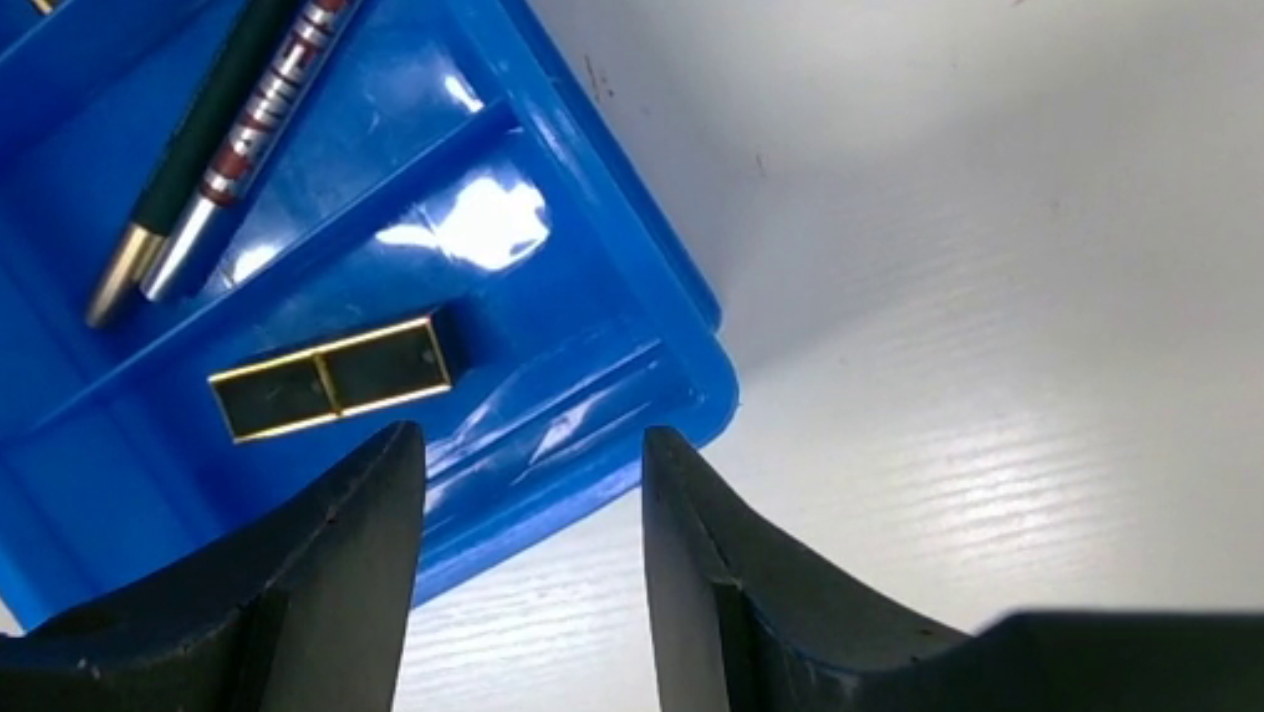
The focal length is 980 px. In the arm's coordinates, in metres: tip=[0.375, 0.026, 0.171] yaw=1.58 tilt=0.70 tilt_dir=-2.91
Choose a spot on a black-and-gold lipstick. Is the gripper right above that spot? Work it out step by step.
Black-and-gold lipstick: pixel (334, 379)
Spot straight below the gripper: (641, 294)
Offset right in the image ≈ -0.089 m
Offset up in the image ≈ -0.026 m
Image right, in the arm's axes = (cos(yaw), sin(yaw)) = (cos(1.58), sin(1.58)) = (-0.009, 1.000)
Image up, in the arm's axes = (-sin(yaw), cos(yaw)) = (-1.000, -0.009)
Move = offset right × image right + offset up × image up = -0.089 × (-0.009, 1.000) + (-0.026) × (-1.000, -0.009) = (0.027, -0.089) m
New position = tip + move = (0.375, 0.026) + (0.027, -0.089) = (0.402, -0.063) m
Distance to move = √(0.027² + (-0.089)²) = 0.093 m
Lined up (within 0.02 m)? 0.093 ≥ 0.02, so no
